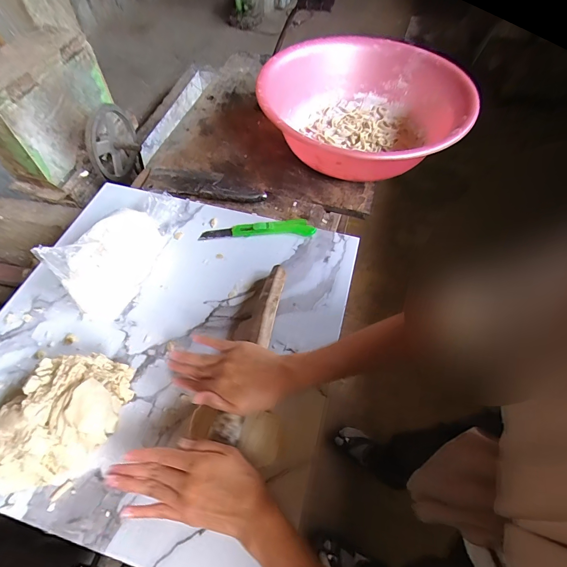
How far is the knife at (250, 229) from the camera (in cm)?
56.1
